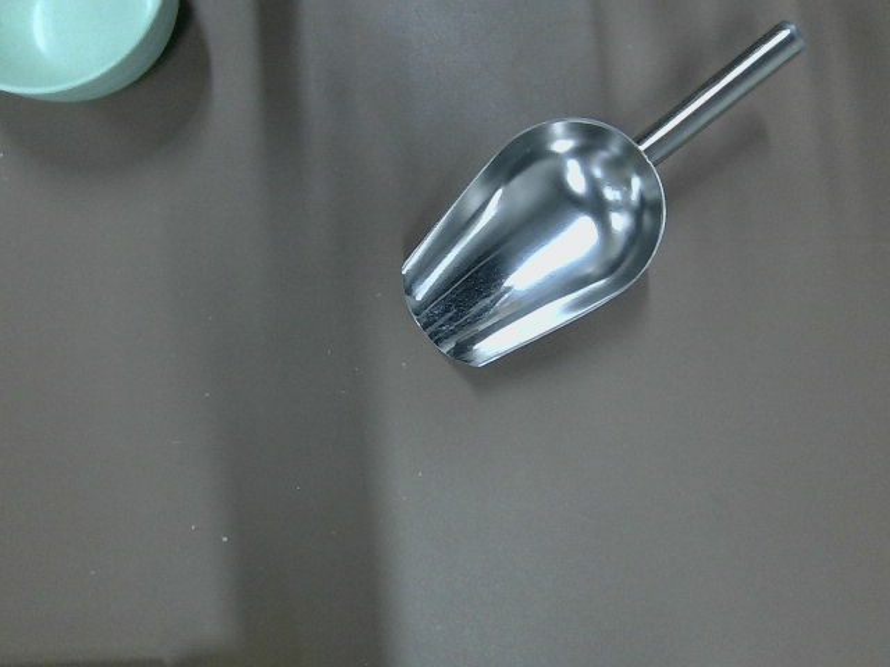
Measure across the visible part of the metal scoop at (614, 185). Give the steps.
True size: about 8.1 cm
Edges: (550, 120), (661, 232)
Size in the image = sqrt((661 - 550)^2 + (232 - 120)^2) = 158 px
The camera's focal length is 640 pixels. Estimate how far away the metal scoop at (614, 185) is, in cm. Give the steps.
Depth = focal length * true size / size in the image = 640 * 8.1 / 158 = 32.8 cm
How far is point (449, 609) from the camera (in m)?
0.367
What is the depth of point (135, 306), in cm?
37.6
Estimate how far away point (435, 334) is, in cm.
36.1
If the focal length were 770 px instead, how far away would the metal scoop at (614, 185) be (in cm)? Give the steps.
Depth = focal length * true size / size in the image = 770 * 8.1 / 158 = 39.5 cm
